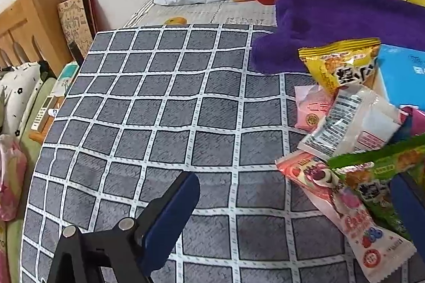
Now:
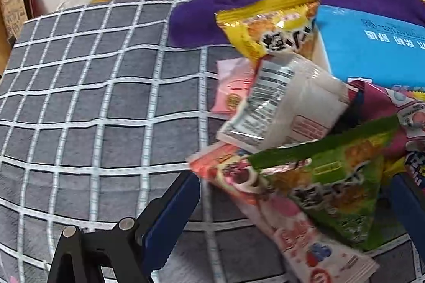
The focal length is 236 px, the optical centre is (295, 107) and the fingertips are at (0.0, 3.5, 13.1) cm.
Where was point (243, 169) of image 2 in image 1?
[319, 170]
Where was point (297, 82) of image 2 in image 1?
[363, 107]
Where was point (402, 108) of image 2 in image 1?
out of view
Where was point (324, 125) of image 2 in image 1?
[382, 139]
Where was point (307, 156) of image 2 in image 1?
[370, 160]
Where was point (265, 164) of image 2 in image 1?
[339, 164]
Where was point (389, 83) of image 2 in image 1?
out of view
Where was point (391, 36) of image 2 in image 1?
out of view
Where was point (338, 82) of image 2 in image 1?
[393, 108]
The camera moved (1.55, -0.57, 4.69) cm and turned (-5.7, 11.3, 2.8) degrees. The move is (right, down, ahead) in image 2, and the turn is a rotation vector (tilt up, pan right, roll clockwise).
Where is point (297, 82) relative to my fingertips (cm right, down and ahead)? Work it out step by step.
Same point in image 1: (363, 107)
Lens distortion: too large to triangulate
Depth by eye ≈ 13.5 cm
Right of the camera = (x - centre x) * depth / focal length = (297 - 295) * 13.5 / 236 = 0.1 cm
Down from the camera = (y - centre y) * depth / focal length = (82 - 107) * 13.5 / 236 = -1.4 cm
From the fingertips = (right, down, depth) - fingertips = (0.1, -1.4, 13.5) - (0.0, 3.5, 13.1) = (0.1, -4.9, 0.4) cm
Between the fingers? no
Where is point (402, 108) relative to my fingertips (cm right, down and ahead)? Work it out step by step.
Same point in image 1: out of view, so can't triangulate
Depth by eye ≈ 12.7 cm
Right of the camera ≈ 6.2 cm
Down from the camera ≈ 0.0 cm
From the fingertips = (right, down, depth) - fingertips = (6.2, 0.0, 12.7) - (0.0, 3.5, 13.1) = (6.2, -3.5, -0.4) cm
Between the fingers? no
